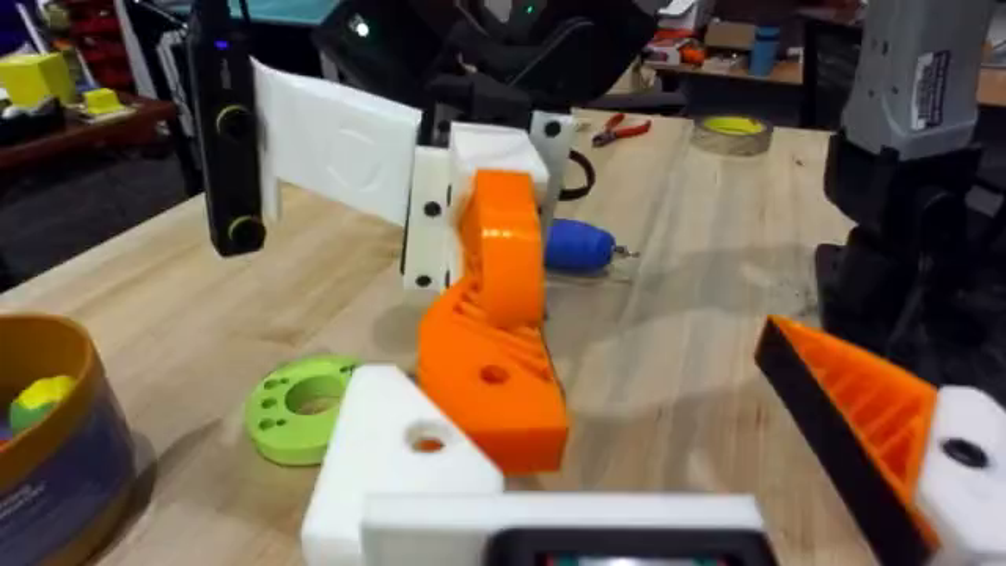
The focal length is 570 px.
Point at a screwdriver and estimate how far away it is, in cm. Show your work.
Pixel: (582, 249)
Opposite edges: (588, 272), (595, 227)
Size in the image = sqrt((595 - 588)^2 + (272 - 227)^2) = 46 px
True size ≈ 4.1 cm
Distance = focal length * true size / size in the image = 570 * 4.1 / 46 = 50.8 cm
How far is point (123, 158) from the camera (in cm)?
342.8
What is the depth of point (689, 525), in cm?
10.1
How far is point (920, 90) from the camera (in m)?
0.350
